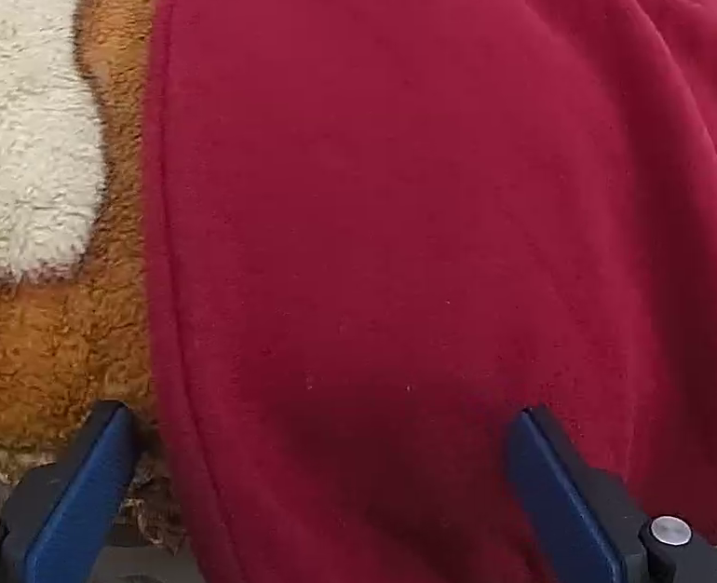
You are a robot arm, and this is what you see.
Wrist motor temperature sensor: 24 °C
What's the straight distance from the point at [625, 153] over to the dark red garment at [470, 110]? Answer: ~1.9 inches
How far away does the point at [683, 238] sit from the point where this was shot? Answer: ~5.5 inches
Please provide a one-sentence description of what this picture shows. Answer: A dark red piece of fabric lies over a fuzzy brown and cream textile, with two blue-padded gripper fingers visible at the lower edge of the view.
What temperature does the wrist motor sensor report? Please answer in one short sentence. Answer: The wrist motor sensor reports a temperature of 24 °C.
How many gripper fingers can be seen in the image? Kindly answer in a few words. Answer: Two gripper fingers
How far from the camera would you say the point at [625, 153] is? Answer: ~5.8 inches
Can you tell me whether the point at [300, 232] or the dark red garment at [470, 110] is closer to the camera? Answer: the point at [300, 232]
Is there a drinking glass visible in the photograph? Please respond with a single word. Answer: No
